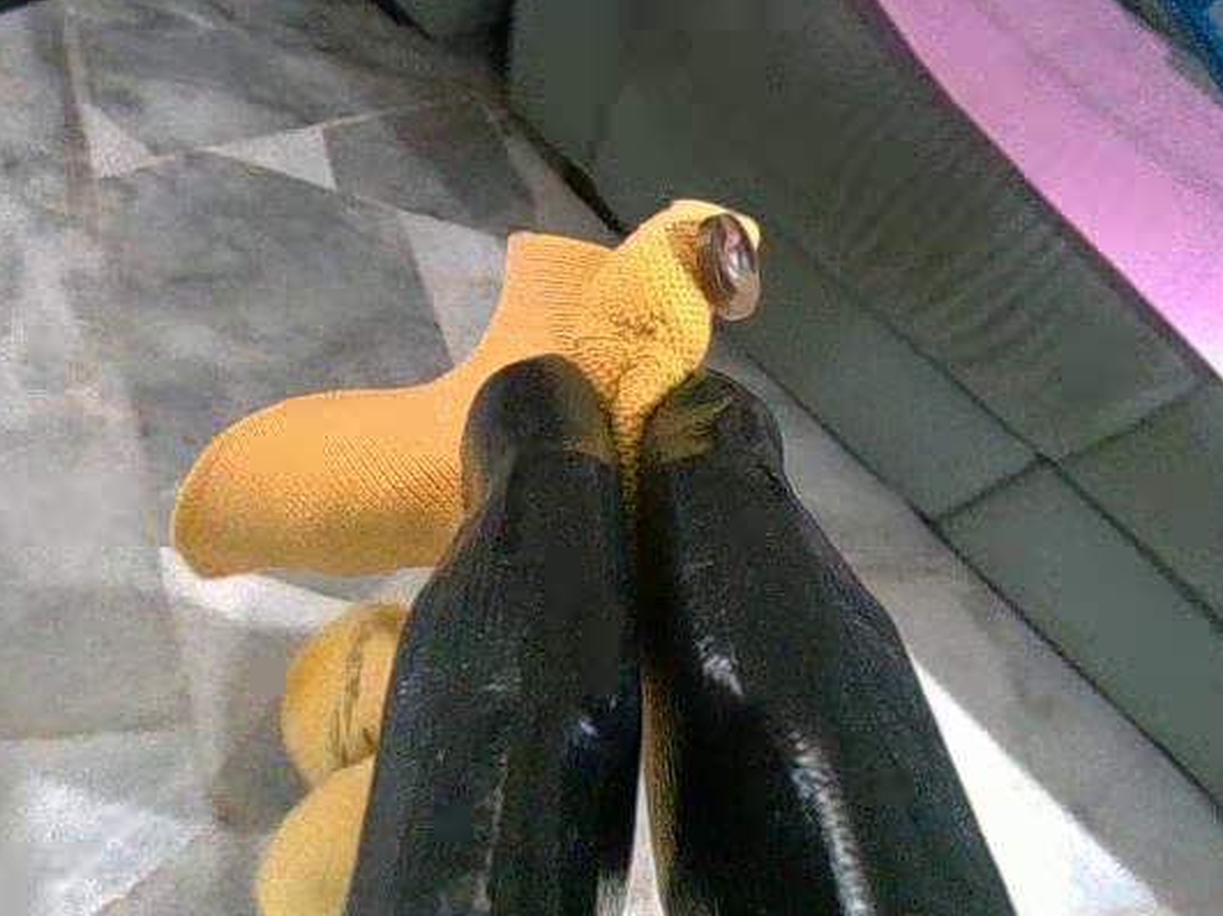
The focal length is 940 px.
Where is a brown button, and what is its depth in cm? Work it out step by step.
Location: (725, 248)
Opposite edges: (728, 213), (728, 319)
Span in pixels = 319 - 213 = 106 px
True span ≈ 1.1 cm
Distance from the camera = focal length · true span / span in pixels = 940 · 1.1 / 106 = 9.8 cm
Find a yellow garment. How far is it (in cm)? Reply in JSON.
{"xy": [338, 483], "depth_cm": 12.9}
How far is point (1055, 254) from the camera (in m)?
0.692
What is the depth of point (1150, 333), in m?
0.668
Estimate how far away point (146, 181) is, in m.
0.964
